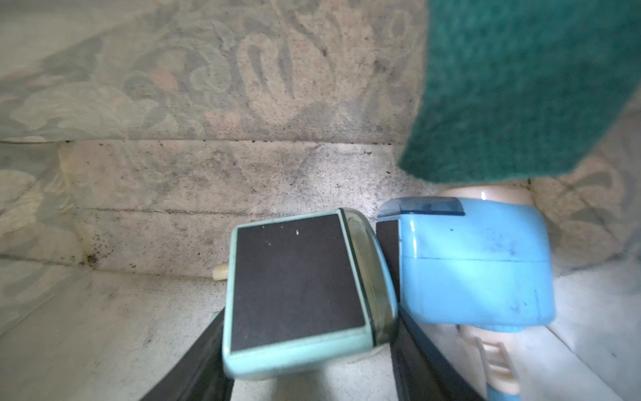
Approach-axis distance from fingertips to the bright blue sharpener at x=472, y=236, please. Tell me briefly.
23 millimeters along the approach axis.
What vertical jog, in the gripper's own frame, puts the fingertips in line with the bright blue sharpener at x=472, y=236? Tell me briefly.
The bright blue sharpener at x=472, y=236 is 26 millimeters up.
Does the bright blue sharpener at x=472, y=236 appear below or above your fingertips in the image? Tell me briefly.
The bright blue sharpener at x=472, y=236 appears above the fingertips in the image.
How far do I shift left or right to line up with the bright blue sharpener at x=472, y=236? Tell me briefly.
Should be 72 millimeters to the right.
